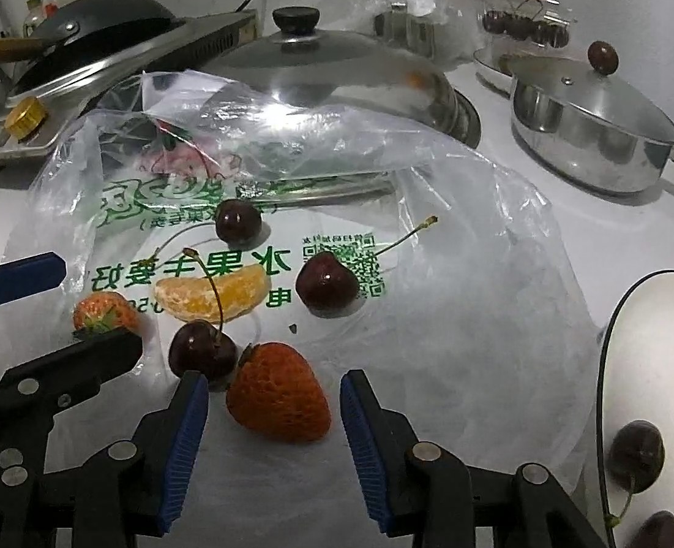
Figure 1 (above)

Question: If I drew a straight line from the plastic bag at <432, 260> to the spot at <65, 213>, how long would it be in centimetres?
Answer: 19.5 cm

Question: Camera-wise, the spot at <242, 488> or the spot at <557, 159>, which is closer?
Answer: the spot at <242, 488>

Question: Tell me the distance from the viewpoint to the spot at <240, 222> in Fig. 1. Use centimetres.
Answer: 20.0 cm

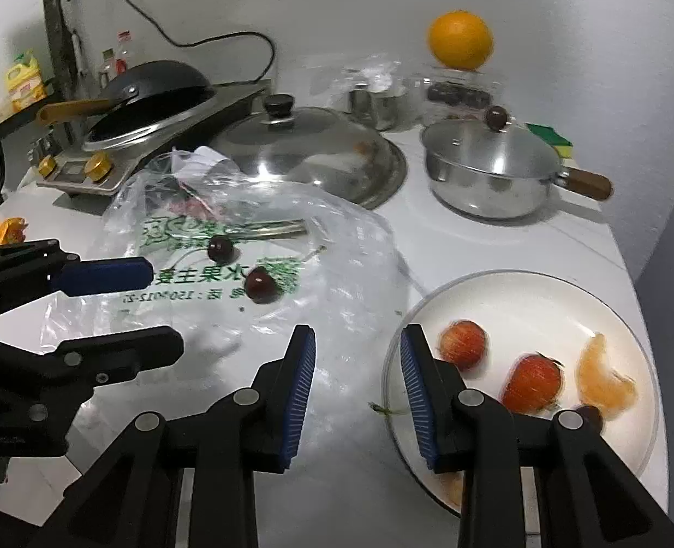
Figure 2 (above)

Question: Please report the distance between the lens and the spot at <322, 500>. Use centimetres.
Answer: 15.9 cm

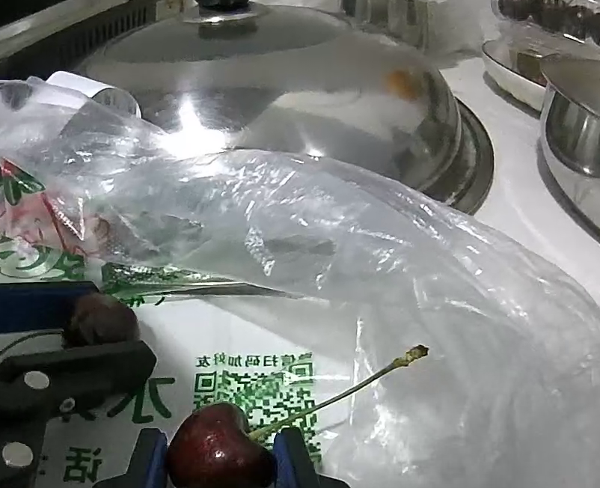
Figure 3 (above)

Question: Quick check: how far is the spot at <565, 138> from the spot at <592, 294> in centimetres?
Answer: 8.2 cm

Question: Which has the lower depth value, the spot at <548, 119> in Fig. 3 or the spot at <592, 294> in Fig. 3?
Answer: the spot at <592, 294> in Fig. 3

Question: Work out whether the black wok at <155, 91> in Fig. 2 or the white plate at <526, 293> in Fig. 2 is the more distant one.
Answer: the black wok

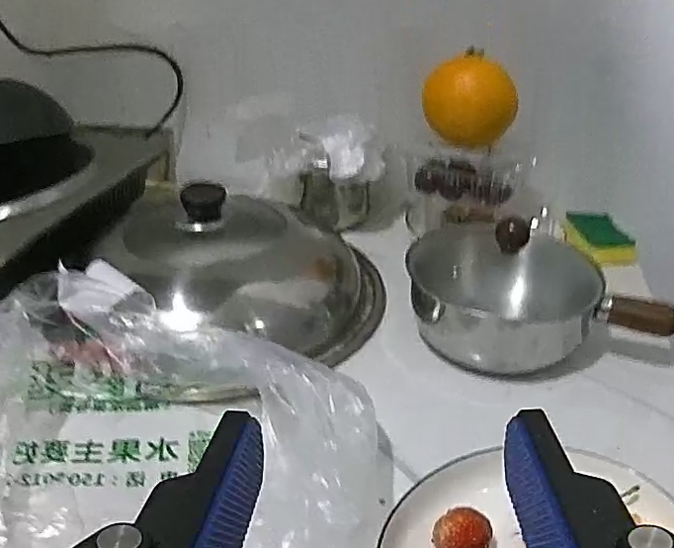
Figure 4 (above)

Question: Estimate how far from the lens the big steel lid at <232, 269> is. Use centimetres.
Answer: 49.6 cm

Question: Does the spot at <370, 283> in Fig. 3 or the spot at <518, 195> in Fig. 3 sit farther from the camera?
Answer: the spot at <518, 195> in Fig. 3

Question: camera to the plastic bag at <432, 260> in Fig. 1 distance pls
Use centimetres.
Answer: 17.6 cm

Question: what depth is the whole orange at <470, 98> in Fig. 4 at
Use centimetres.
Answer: 54.1 cm

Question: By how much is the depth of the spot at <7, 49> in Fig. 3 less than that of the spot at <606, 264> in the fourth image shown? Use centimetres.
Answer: 38.0 cm

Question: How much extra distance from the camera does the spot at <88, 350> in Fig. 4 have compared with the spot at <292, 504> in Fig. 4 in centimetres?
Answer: 10.4 cm

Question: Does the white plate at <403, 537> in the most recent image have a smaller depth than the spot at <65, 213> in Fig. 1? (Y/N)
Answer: N

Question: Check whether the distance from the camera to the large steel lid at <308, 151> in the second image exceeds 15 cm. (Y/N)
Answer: Y

